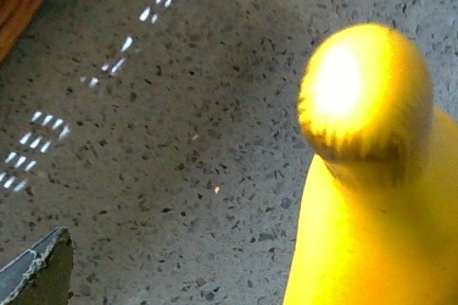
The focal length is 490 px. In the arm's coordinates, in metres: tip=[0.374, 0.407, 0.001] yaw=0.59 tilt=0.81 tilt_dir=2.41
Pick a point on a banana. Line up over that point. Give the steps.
Banana: pixel (380, 253)
Where the gripper would land: (296, 251)
Gap right in the picture ≈ 0.021 m
Gap up in the picture ≈ -0.002 m
Picture right, in the arm's axes = (cos(yaw), sin(yaw)) = (cos(0.59), sin(0.59)) = (0.831, 0.556)
Picture up, in the arm's axes = (-sin(yaw), cos(yaw)) = (-0.556, 0.831)
Move = gap right × picture right + gap up × picture up = 0.021 × (0.831, 0.556) + (-0.002) × (-0.556, 0.831) = (0.019, 0.010) m
Target = tip + move = (0.374, 0.407) + (0.019, 0.010) = (0.393, 0.417) m
Length of the move = √(0.019² + 0.010²) = 0.021 m
Lined up before moving (within 0.02 m)? 0.021 ≥ 0.02, so no
